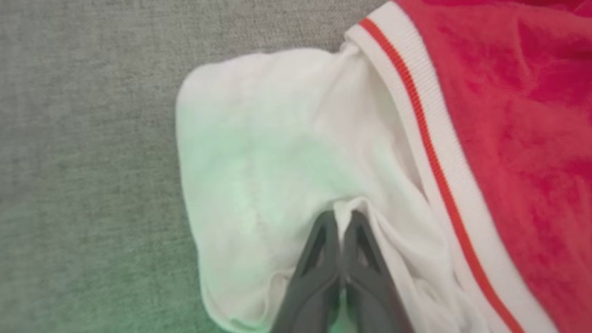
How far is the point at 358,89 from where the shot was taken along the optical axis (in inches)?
3.98

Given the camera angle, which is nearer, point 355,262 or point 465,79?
point 355,262

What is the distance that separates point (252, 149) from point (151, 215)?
0.030m

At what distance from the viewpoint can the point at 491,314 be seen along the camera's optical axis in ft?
0.289

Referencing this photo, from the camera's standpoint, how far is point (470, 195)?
0.311ft

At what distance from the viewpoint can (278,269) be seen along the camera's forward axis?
0.091 metres

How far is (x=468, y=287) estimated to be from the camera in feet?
0.297

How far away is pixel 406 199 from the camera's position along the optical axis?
0.094m

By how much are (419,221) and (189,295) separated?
0.203ft

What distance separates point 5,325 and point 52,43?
0.247 feet

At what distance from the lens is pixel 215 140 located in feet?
0.313

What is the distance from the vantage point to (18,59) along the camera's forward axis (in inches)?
4.20

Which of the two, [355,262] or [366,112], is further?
[366,112]

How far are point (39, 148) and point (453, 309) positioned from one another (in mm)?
116

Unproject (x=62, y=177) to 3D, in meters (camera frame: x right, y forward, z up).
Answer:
(-0.058, 0.096, -0.003)

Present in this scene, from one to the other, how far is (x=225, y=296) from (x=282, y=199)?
0.027 m

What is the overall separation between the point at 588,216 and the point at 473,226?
4.0cm

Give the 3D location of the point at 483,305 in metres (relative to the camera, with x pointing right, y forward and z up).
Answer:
(0.051, 0.089, -0.038)

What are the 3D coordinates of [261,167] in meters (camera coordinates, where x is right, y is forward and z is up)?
(-0.009, 0.096, 0.000)

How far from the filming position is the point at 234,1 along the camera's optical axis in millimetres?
116
